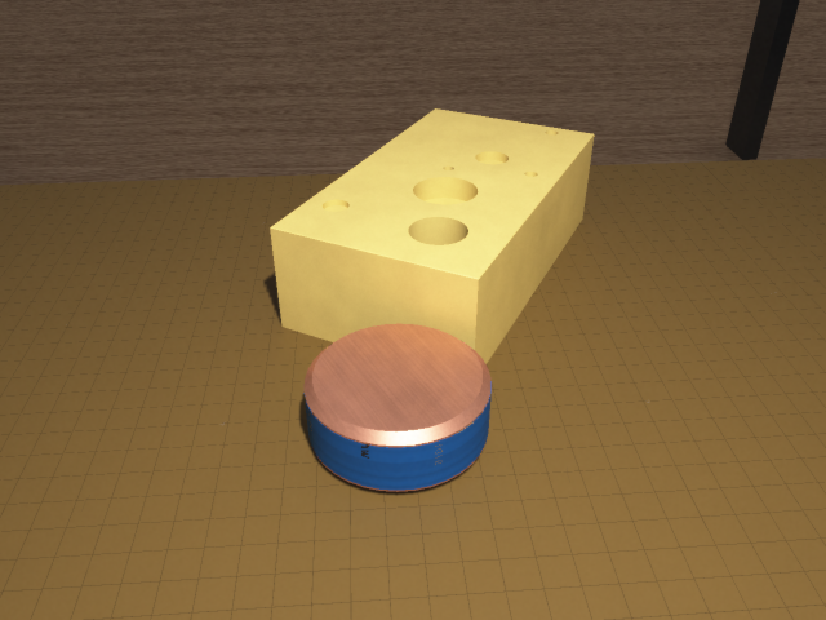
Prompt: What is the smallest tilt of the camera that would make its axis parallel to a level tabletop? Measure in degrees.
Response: 34

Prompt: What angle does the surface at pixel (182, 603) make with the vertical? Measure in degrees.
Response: 90

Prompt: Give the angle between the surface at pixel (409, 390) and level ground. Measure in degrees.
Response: 0

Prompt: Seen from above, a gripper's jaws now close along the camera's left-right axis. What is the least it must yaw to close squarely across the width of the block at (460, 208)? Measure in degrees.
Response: 26

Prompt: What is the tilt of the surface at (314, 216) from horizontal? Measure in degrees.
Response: 0

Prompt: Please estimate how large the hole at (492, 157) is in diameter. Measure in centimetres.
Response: 2

